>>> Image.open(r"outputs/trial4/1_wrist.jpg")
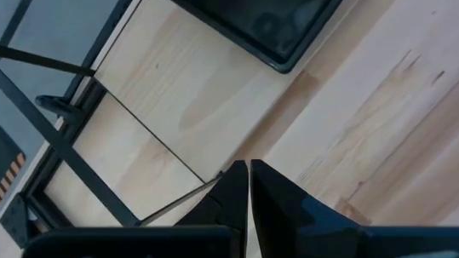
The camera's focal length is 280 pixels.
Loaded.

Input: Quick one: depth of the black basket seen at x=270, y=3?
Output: Maybe 27.6cm.
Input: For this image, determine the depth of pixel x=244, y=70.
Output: Its depth is about 28.8cm.
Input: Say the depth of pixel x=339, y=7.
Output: 26.5cm.
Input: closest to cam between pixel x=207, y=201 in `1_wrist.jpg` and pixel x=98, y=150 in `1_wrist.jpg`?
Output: Pixel x=207, y=201 in `1_wrist.jpg` is nearer the lens.
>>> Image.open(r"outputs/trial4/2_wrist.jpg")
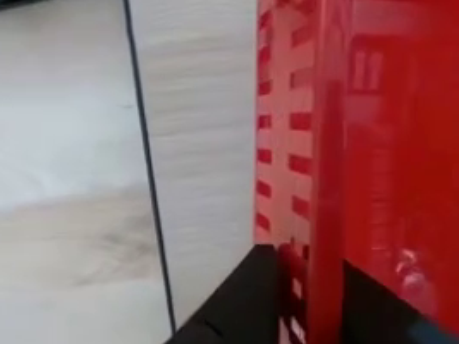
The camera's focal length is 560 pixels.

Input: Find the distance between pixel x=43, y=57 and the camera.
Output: That's 26.7cm.
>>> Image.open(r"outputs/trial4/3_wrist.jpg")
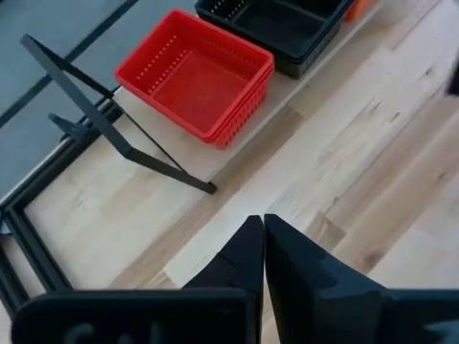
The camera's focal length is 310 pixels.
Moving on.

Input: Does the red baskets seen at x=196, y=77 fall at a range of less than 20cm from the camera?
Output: no
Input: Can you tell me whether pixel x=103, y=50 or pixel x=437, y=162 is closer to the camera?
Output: It's pixel x=437, y=162.
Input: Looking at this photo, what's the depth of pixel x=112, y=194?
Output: That's 44.3cm.
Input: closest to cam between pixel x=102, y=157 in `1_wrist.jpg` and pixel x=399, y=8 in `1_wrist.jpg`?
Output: pixel x=399, y=8 in `1_wrist.jpg`
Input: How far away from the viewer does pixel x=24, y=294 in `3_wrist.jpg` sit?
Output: Somewhere near 41.2cm.
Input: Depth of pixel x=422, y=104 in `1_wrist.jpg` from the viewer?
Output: Close to 28.4cm.
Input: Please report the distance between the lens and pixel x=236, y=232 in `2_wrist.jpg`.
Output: Around 20.7cm.
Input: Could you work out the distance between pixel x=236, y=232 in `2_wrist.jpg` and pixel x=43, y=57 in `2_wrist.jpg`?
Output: ~13.4cm
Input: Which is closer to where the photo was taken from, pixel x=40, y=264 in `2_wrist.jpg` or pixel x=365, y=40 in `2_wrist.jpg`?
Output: That's pixel x=365, y=40 in `2_wrist.jpg`.
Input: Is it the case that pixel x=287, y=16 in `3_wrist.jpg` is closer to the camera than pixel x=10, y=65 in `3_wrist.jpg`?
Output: yes
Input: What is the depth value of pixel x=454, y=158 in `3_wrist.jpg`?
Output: 35.5cm from the camera.
